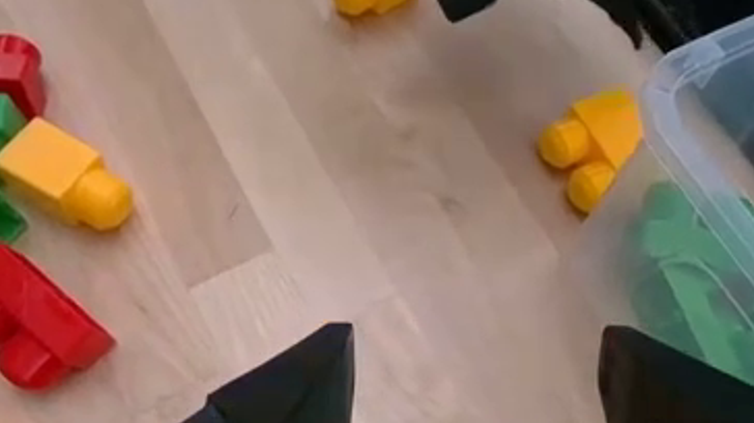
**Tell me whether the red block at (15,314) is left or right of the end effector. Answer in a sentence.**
The red block at (15,314) is positioned to the gripper's left.

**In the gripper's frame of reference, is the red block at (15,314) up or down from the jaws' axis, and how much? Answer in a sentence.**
The up/down move of the end effector in its own frame that lines it up with the red block at (15,314) is 3.0 inches down.

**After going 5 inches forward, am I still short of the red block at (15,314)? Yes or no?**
yes

